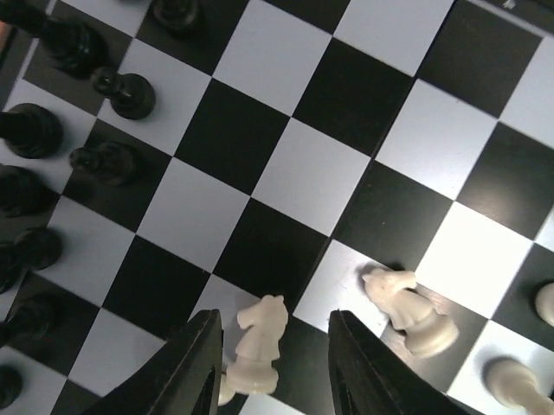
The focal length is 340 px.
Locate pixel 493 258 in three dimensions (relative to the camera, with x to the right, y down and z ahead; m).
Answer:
(0.078, 0.017, 0.119)

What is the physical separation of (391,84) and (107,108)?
102 mm

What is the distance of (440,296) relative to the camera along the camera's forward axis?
120 mm

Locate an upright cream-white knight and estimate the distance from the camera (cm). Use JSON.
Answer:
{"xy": [260, 340], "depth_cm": 11.5}

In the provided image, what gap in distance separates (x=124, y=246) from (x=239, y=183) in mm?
49

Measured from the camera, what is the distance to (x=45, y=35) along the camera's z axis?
0.104m

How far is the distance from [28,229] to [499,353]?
0.175 metres

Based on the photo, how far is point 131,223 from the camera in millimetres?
124

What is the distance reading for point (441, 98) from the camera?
11.7 cm

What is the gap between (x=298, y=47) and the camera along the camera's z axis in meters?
0.118

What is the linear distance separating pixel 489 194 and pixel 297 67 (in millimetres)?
81

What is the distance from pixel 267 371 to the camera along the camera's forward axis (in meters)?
0.112

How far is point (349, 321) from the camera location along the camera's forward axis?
8.2cm

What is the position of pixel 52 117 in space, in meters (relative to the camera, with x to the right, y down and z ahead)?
(-0.079, -0.033, 0.120)

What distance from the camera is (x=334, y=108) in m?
0.119
